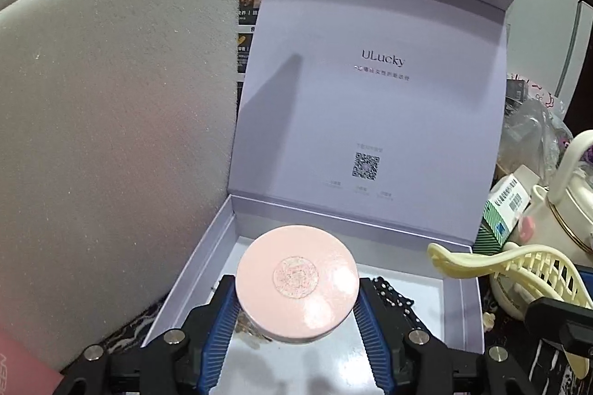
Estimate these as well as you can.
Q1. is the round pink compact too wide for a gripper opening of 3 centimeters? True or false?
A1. true

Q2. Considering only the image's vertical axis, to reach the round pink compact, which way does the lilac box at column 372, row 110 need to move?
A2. down

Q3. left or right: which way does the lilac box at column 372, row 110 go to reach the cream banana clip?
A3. right

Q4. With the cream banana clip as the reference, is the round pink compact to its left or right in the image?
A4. left

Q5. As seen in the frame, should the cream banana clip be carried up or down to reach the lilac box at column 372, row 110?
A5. up

